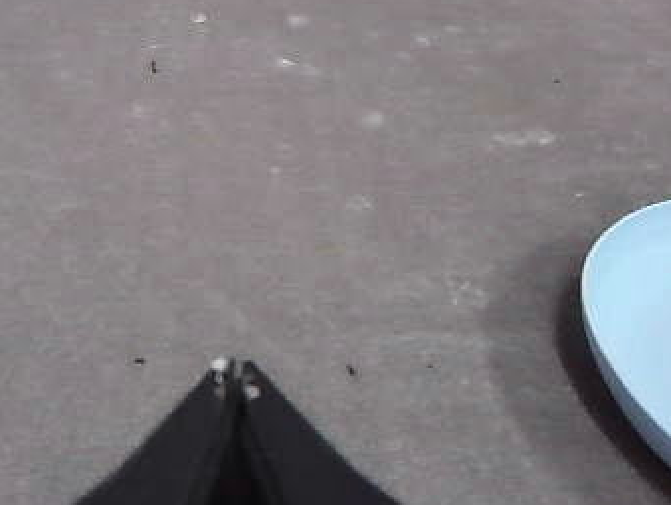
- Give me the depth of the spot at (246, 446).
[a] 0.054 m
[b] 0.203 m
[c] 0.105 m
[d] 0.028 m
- [c] 0.105 m
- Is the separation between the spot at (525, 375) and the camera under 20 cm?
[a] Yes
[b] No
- [b] No
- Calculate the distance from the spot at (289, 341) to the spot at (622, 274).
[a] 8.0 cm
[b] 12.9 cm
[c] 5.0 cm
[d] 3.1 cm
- [b] 12.9 cm
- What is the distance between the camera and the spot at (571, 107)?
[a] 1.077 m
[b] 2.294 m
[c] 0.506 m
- [c] 0.506 m
